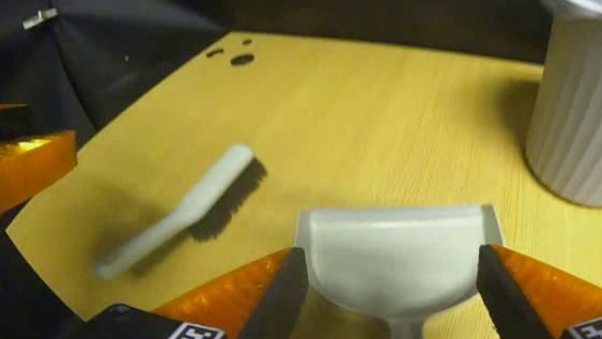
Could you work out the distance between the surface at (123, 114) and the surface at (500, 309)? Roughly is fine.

70 centimeters

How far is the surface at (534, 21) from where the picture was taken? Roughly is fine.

42 centimeters

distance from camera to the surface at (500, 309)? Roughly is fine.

10 centimeters

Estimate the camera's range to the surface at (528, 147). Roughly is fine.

35 centimeters

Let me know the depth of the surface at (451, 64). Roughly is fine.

56 centimeters

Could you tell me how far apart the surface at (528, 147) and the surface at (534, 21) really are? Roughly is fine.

28 centimeters

